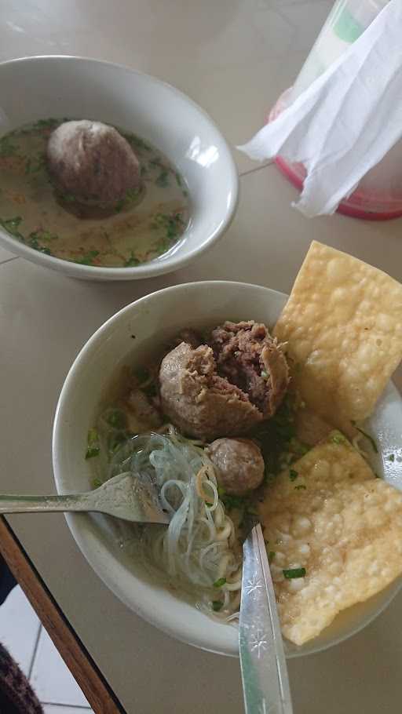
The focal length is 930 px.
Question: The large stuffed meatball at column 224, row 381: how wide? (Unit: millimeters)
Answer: About 66 millimeters.

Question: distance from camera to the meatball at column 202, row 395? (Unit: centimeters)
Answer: About 45.2 centimeters.

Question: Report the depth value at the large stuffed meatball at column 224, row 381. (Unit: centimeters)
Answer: About 46.7 centimeters.

